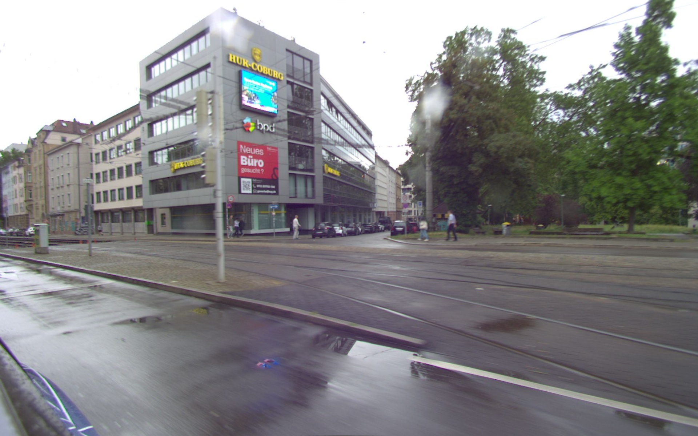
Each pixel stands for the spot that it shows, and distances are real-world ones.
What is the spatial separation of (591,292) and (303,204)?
31.8 m

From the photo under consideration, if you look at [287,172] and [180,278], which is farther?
[287,172]

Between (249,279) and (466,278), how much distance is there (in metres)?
5.90

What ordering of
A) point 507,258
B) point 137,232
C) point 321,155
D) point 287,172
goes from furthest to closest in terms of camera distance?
point 137,232, point 321,155, point 287,172, point 507,258

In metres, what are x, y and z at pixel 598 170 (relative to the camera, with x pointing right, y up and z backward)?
(16.10, 2.81, -22.87)

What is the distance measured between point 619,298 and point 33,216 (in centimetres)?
9880

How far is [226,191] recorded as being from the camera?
100 ft

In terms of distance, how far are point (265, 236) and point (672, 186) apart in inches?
1153

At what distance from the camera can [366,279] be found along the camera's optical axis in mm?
9758

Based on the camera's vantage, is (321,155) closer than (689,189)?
No

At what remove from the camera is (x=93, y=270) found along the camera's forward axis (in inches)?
509

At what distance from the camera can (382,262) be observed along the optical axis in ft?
46.9

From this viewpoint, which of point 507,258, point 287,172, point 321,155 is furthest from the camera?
point 321,155

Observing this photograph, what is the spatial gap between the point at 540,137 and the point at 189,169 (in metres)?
36.2

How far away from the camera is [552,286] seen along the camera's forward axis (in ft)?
26.1

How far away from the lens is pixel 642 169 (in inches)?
871

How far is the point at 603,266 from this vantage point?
37.7ft

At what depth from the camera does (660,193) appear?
65.5ft

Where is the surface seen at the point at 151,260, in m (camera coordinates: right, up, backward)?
(-8.77, -1.95, -16.55)

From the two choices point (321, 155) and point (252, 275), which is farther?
point (321, 155)

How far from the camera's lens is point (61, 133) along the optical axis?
72.9 metres

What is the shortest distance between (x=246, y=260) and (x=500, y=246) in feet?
43.1

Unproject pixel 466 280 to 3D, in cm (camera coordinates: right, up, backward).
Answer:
(313, -157, -923)
